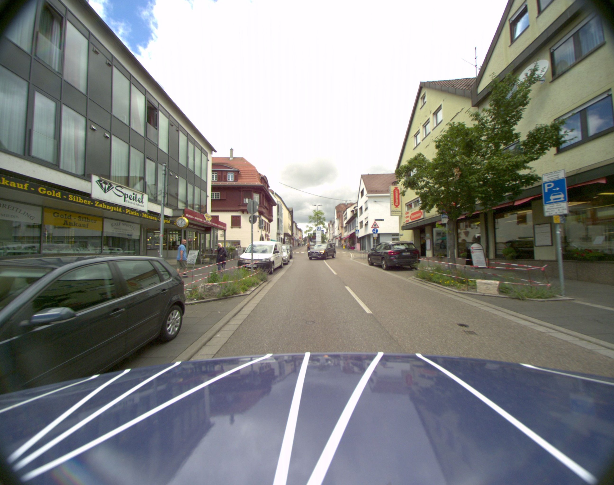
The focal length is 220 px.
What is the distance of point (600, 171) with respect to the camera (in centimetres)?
597

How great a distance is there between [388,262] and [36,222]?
14.9 metres

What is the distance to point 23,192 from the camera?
6.40 meters

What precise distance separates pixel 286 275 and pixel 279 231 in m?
34.8

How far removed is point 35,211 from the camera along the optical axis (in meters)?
7.81

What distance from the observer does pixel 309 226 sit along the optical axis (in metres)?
34.3

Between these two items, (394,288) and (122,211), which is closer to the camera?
(394,288)

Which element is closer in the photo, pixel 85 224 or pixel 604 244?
pixel 604 244

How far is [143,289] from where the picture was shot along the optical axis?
3.25m

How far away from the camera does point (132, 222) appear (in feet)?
39.0

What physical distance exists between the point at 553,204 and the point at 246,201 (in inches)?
1125

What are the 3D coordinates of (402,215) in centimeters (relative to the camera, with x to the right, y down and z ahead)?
(927, -288, 2120)

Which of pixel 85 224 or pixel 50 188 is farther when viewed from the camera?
pixel 85 224

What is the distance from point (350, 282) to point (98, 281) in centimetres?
827

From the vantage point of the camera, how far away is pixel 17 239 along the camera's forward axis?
28.7ft

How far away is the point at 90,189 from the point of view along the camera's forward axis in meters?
9.23

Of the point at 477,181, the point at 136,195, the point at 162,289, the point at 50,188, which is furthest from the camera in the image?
the point at 136,195

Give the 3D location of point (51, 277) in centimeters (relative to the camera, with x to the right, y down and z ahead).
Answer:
(-255, 33, 214)

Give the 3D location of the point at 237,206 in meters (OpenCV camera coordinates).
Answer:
(-9.64, -5.14, 29.21)

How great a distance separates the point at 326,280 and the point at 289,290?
280cm

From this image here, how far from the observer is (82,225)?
9452mm

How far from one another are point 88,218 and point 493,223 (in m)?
19.1

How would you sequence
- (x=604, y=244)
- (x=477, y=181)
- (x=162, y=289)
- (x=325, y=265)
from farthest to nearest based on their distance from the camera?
(x=325, y=265)
(x=604, y=244)
(x=477, y=181)
(x=162, y=289)
